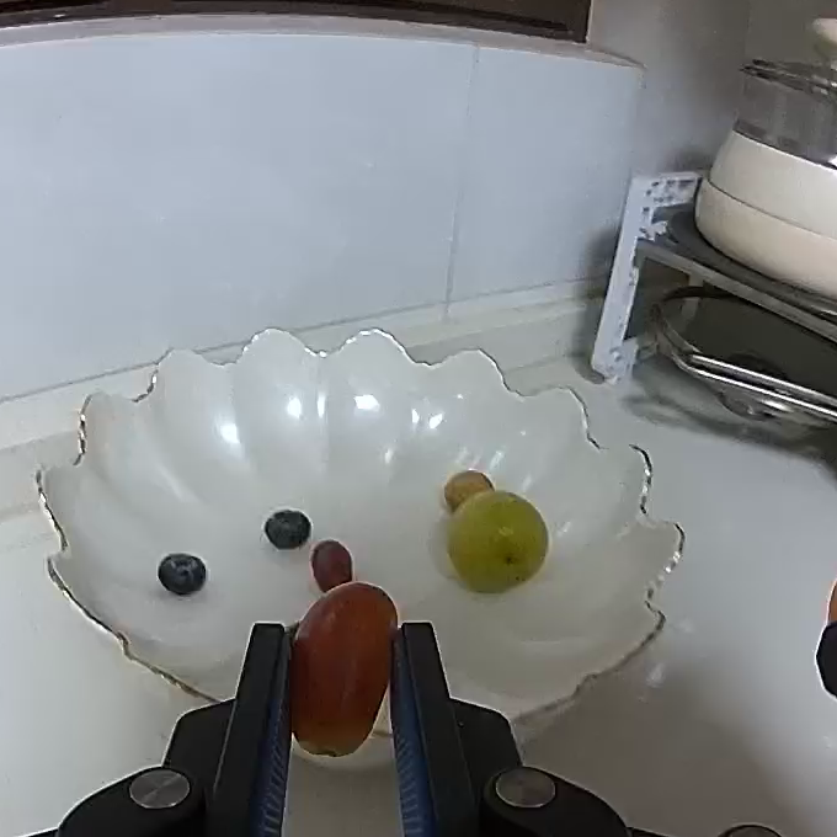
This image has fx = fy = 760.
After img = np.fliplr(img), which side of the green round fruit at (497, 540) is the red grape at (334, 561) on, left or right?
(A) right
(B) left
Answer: A
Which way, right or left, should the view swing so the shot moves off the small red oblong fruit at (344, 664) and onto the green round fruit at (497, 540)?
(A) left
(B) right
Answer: B
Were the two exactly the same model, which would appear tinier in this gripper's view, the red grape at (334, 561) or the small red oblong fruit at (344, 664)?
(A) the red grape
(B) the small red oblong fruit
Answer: A
